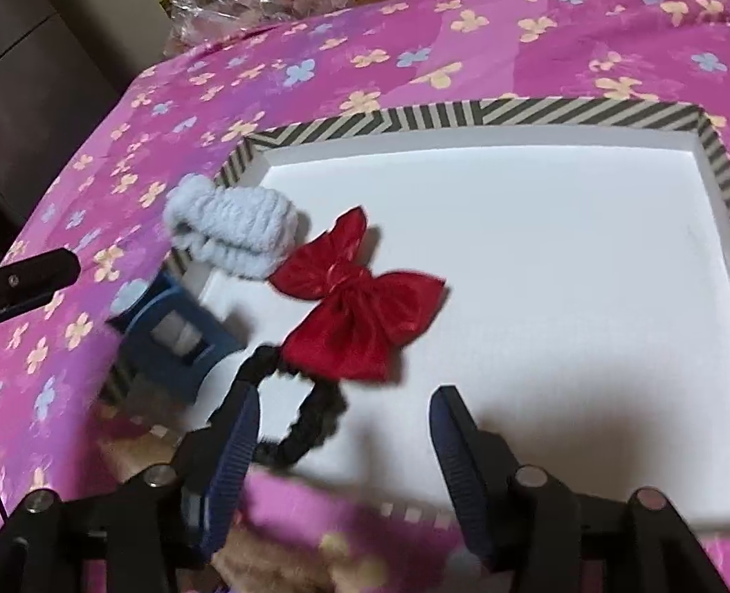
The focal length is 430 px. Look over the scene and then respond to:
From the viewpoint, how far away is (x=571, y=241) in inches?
7.90

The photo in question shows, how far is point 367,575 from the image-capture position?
149mm

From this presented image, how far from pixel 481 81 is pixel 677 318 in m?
0.227

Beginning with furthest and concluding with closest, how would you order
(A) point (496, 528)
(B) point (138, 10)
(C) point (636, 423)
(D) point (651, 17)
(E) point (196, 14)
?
(B) point (138, 10)
(E) point (196, 14)
(D) point (651, 17)
(C) point (636, 423)
(A) point (496, 528)

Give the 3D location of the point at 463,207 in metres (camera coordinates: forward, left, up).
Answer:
(0.237, -0.057, 0.051)

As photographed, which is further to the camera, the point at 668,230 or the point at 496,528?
the point at 668,230

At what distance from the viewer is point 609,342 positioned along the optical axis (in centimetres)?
16.7

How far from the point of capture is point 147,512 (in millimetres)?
60

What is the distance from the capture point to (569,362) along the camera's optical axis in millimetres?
170

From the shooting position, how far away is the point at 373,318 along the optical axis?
0.631 ft

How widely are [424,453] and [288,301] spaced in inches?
4.71

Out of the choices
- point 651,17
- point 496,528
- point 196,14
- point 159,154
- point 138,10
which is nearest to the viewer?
point 496,528

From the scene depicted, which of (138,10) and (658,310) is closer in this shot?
(658,310)

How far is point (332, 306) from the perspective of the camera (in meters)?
0.200

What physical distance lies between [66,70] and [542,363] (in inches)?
57.85

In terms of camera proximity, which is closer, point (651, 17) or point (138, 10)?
point (651, 17)

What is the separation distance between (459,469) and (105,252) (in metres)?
0.401

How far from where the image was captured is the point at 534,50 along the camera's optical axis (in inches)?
11.28

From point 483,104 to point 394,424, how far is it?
192mm

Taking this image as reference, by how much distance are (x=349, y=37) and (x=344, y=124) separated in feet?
0.903

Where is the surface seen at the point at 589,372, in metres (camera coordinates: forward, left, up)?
(0.164, -0.098, -0.033)

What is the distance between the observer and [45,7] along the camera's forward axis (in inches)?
31.41

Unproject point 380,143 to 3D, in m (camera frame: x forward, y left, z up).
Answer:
(0.281, -0.012, 0.106)
